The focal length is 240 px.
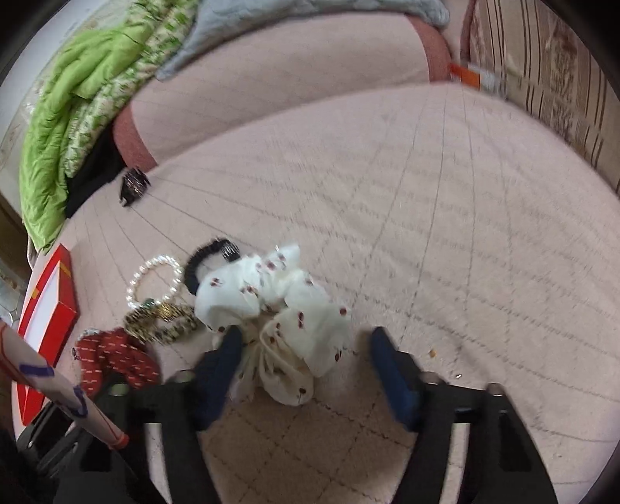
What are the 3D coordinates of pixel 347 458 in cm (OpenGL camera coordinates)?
(2.3, -10.4, -9.8)

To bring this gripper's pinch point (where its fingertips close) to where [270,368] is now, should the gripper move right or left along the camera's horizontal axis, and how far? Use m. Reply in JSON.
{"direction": "left", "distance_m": 0.019}

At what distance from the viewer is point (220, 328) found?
0.406 feet

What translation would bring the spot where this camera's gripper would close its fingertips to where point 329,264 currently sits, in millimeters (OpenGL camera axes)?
(16, 38, -40)

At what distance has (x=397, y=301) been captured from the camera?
14.3 cm

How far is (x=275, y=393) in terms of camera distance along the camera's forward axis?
110mm

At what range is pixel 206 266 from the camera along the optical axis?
195 mm

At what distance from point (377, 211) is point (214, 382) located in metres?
0.167

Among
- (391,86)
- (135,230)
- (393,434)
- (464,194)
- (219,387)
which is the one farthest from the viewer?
(391,86)

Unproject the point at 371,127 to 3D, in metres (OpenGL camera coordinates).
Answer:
(0.085, 0.182, -0.262)

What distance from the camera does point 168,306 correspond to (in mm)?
179

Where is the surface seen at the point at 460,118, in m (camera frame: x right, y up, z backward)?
(0.229, 0.222, -0.246)

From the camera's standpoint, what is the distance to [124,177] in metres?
0.296

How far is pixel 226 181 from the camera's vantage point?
261 millimetres

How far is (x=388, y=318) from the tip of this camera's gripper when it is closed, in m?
0.051

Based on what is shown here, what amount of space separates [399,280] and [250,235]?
0.127 meters

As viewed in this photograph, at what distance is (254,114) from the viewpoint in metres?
0.380

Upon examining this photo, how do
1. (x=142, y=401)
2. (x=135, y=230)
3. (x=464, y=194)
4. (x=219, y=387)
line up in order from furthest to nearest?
1. (x=135, y=230)
2. (x=464, y=194)
3. (x=219, y=387)
4. (x=142, y=401)

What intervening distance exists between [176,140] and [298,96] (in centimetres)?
25.7

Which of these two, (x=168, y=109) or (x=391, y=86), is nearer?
(x=168, y=109)

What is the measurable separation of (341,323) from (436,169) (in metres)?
0.188

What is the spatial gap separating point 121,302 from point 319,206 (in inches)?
8.99

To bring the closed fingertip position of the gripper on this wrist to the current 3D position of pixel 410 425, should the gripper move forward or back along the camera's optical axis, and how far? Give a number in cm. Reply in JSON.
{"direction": "back", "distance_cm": 6.8}

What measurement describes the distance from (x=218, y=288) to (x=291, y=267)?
4.4cm

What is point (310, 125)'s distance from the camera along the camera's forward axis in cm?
29.9

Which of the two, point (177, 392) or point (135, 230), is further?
point (135, 230)
